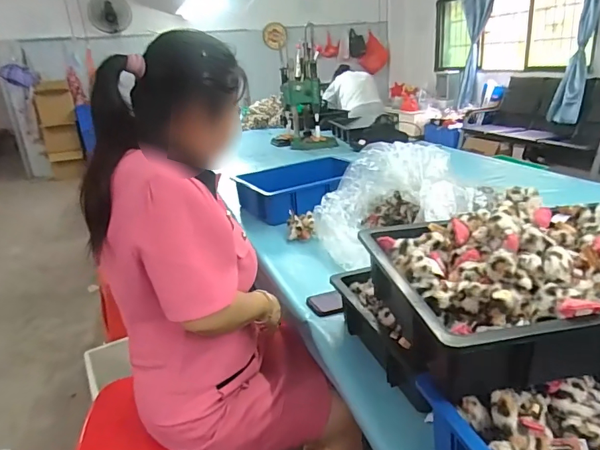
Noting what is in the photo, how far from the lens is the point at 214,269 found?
73.4 cm

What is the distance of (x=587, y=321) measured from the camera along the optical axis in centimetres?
48.5

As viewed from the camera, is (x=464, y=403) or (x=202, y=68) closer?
(x=464, y=403)

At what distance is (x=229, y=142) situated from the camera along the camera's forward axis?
33.83 inches

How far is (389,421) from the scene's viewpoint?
63.5 centimetres

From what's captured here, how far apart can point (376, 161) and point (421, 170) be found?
20.7 centimetres

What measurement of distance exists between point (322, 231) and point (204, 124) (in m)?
0.515

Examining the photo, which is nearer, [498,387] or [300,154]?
[498,387]

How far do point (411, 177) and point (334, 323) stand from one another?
19.71 inches

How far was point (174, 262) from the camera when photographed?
706mm

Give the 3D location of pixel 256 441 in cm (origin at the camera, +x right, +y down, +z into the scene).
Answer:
(-8.5, 42.3, 87.3)

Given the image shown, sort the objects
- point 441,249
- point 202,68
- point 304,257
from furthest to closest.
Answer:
point 304,257
point 202,68
point 441,249

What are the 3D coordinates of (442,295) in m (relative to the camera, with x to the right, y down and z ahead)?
(0.179, 0.089, 0.560)

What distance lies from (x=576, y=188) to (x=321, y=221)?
1189 millimetres

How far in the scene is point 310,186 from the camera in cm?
143.4

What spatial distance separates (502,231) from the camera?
62.6 cm

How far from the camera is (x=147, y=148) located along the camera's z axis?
29.99 inches

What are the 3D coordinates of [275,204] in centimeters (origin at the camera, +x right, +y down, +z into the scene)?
(-7.9, -6.4, 140.8)

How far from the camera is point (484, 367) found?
508 mm

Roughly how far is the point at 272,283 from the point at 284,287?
0.038 m

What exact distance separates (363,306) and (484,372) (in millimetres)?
268

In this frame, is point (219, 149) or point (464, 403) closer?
point (464, 403)

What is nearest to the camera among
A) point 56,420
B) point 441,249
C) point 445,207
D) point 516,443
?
point 516,443
